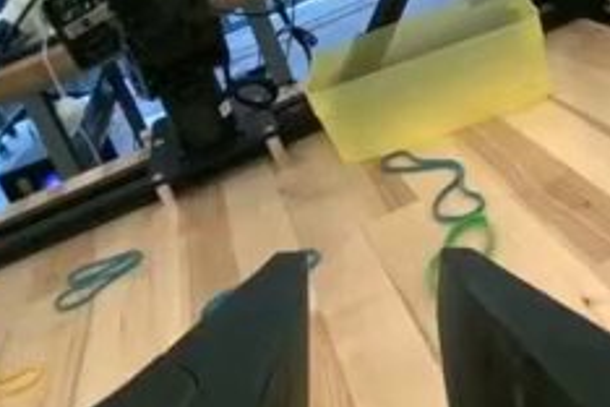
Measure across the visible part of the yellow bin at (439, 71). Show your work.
Physical size: about 18.0 cm
Opposite edges: (318, 117), (543, 34)
Apparent size = sqrt((543 - 318)^2 + (117 - 34)^2) = 240 px
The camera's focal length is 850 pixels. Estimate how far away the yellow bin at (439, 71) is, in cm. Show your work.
Distance = focal length * physical size / apparent size = 850 * 18.0 / 240 = 63.8 cm
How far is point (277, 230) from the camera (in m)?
0.615
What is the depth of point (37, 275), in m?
0.719
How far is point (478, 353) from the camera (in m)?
0.089
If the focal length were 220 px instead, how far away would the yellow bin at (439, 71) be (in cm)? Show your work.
Distance = focal length * physical size / apparent size = 220 * 18.0 / 240 = 16.5 cm
